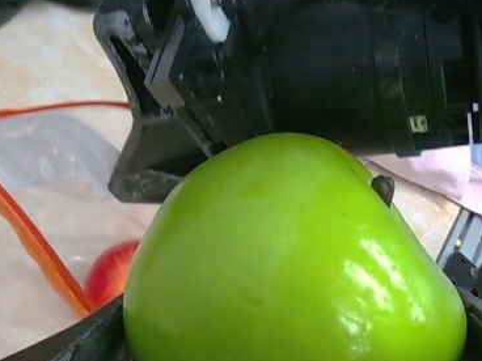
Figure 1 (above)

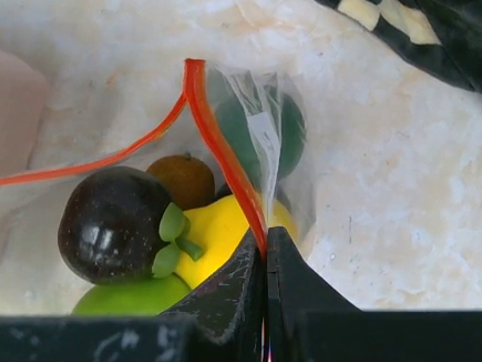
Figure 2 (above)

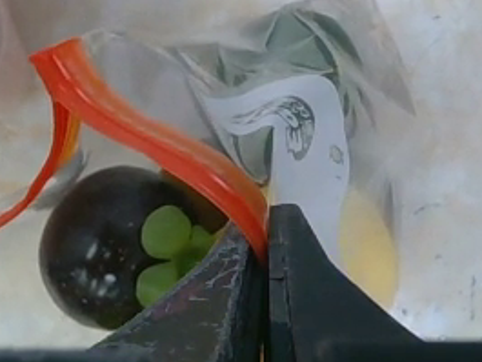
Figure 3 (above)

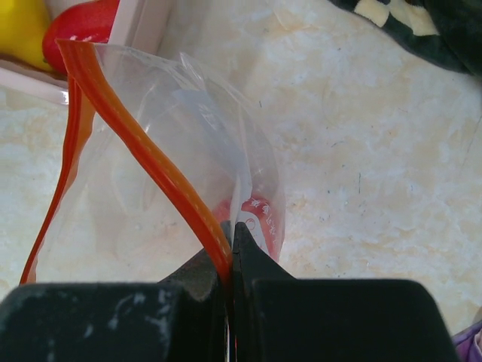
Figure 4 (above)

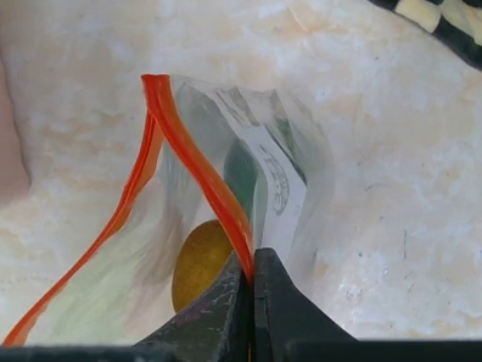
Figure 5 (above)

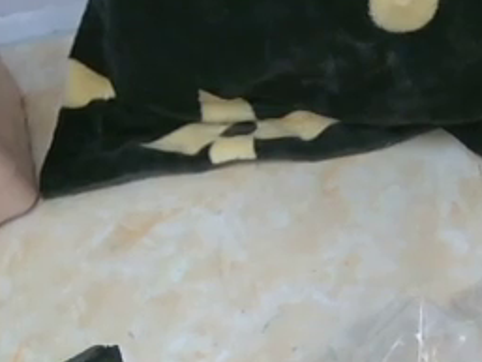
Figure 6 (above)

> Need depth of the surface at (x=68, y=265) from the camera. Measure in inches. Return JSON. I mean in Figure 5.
{"answer_in": 15.8}
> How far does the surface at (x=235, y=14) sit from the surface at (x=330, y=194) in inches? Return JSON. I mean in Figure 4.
{"answer_in": 9.3}
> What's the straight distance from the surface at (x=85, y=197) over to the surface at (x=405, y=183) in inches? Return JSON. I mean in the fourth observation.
{"answer_in": 15.1}
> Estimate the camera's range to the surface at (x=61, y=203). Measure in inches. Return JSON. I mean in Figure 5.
{"answer_in": 15.9}
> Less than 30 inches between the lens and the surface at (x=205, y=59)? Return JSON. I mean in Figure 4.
{"answer": true}
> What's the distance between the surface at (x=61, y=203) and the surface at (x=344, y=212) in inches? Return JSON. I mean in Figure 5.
{"answer_in": 9.3}
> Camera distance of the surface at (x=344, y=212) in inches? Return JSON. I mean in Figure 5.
{"answer_in": 15.6}
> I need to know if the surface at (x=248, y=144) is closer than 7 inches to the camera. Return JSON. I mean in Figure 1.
{"answer": true}
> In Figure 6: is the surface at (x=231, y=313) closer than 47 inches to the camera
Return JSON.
{"answer": true}
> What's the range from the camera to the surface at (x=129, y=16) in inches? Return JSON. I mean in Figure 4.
{"answer_in": 7.6}
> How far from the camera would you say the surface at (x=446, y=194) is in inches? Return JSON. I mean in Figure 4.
{"answer_in": 14.3}
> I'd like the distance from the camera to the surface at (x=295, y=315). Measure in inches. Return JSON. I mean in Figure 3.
{"answer_in": 3.5}
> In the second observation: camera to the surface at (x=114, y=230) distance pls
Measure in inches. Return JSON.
{"answer_in": 9.1}
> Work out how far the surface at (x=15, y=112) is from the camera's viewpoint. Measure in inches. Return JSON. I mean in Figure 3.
{"answer_in": 15.5}
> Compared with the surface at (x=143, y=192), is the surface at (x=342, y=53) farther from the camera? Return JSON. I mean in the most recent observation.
{"answer": false}
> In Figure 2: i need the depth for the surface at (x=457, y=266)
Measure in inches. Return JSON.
{"answer_in": 15.5}
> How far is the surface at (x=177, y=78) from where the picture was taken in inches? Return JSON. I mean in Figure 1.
{"answer_in": 4.9}
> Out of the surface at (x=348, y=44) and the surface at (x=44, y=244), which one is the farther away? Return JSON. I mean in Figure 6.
{"answer": "surface at (x=44, y=244)"}
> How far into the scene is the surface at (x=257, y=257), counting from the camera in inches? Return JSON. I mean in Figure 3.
{"answer_in": 4.5}
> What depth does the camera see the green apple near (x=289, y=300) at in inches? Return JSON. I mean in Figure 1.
{"answer_in": 3.7}
